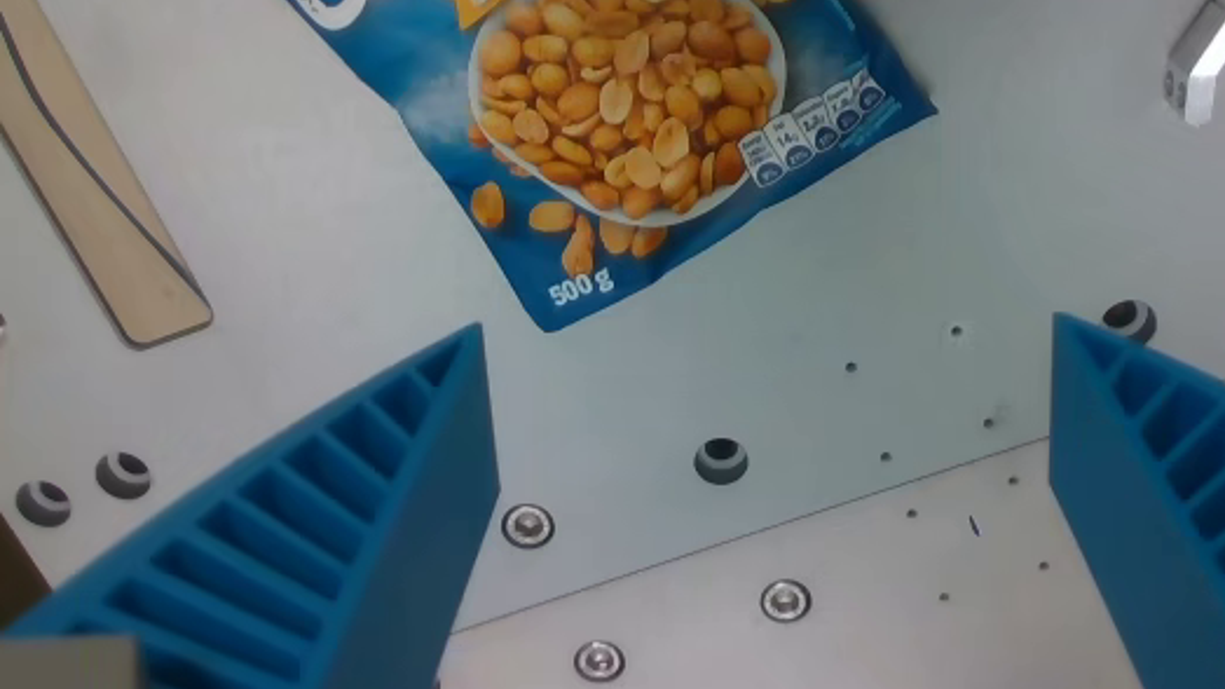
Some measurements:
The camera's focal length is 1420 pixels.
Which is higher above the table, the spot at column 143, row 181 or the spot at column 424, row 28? the spot at column 424, row 28
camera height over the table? approximately 0.41 m
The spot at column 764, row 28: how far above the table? approximately 0.03 m
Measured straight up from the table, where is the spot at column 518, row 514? approximately 0.00 m
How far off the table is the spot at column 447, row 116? approximately 0.02 m
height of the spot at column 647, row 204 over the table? approximately 0.02 m
